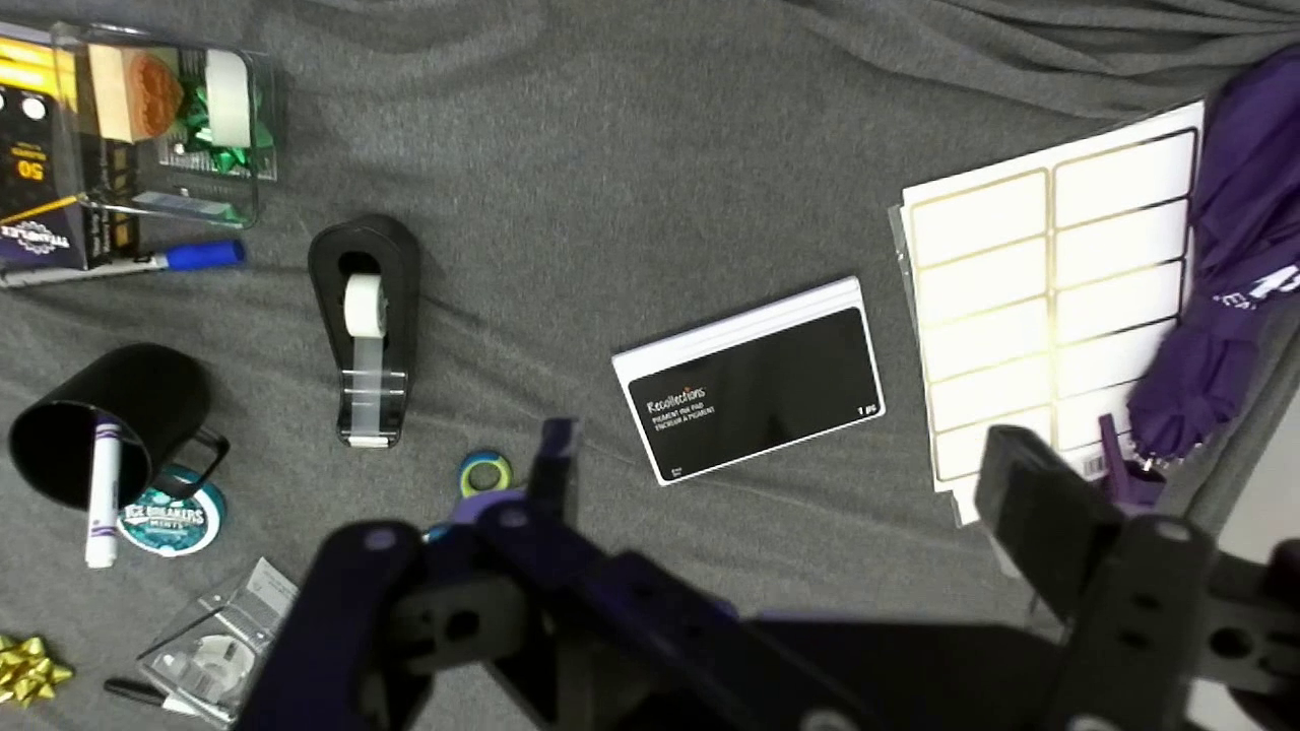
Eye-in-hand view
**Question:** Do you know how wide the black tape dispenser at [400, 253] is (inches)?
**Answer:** About 2.3 in.

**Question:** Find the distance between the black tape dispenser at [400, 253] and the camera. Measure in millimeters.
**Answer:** About 487 mm.

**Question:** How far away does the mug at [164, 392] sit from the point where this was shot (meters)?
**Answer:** About 0.505 m.

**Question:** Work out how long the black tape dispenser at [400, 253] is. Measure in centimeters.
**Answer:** About 15.9 cm.

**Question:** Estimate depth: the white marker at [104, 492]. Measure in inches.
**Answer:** About 18.7 in.

